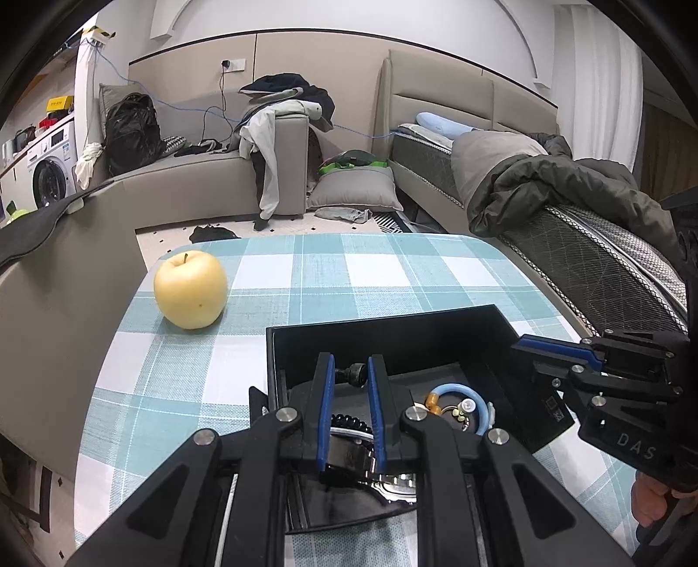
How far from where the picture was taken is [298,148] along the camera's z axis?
1.050 meters

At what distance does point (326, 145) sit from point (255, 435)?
189.6 cm

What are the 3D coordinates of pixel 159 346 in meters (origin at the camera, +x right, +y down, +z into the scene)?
(-0.187, 0.049, 0.216)

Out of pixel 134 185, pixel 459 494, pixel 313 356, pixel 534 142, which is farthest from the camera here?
pixel 134 185

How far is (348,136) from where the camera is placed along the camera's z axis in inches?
63.18

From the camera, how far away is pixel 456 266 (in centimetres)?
38.0

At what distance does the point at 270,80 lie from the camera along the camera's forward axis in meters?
1.001

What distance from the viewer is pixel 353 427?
17.4 cm

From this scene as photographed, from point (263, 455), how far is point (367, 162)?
1621 mm

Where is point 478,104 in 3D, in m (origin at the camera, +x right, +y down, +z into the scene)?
(0.965, -1.438, 1.438)

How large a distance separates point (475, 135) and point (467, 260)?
71.3 centimetres

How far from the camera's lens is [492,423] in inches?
6.72

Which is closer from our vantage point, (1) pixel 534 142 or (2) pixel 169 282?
(2) pixel 169 282

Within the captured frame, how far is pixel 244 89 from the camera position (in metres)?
0.941

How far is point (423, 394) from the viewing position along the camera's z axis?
20.8 cm

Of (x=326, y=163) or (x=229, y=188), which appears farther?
(x=326, y=163)

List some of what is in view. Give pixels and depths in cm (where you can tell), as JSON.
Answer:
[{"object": "silver metal watch", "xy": [384, 478]}, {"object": "black open box", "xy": [393, 325], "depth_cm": 17.9}, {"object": "black bead bracelet", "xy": [349, 422]}, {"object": "teal-and-white checked tablecloth", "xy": [384, 266], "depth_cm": 35.7}, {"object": "yellow apple", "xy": [191, 289], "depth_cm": 20.2}]

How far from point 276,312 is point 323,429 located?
0.688ft
